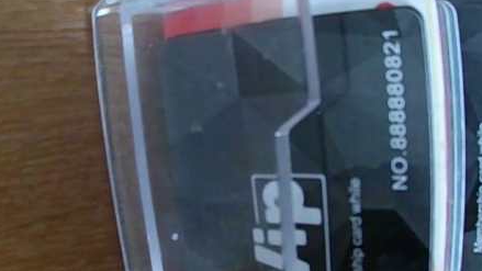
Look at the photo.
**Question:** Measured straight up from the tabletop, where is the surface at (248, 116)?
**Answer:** 3.1 centimetres

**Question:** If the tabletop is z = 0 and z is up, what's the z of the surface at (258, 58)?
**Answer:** 3.3 centimetres

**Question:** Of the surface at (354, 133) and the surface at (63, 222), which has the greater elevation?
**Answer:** The surface at (354, 133)

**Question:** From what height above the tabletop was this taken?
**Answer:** 9.3 centimetres

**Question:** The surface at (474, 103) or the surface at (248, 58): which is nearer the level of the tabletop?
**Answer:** The surface at (248, 58)

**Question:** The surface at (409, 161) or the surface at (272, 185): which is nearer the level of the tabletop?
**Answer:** The surface at (272, 185)

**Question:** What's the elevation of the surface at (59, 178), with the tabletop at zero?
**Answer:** 0.0 centimetres

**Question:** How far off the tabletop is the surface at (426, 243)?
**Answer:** 5.6 centimetres

